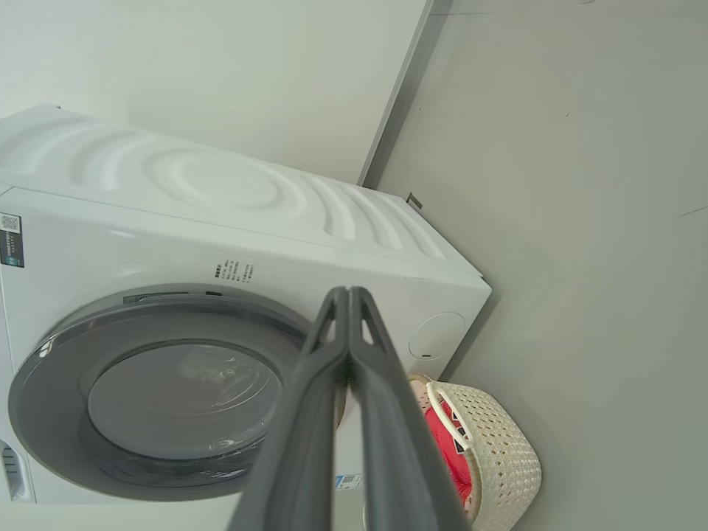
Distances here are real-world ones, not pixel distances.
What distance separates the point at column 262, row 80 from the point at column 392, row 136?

40.9 cm

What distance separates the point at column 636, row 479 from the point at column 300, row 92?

105.8 cm

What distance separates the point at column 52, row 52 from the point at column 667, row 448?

130.4 cm

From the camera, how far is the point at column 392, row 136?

114.7 cm

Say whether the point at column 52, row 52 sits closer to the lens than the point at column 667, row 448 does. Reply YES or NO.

NO

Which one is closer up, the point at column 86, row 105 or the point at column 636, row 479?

the point at column 636, row 479

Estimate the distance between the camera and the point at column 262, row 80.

97.6 cm

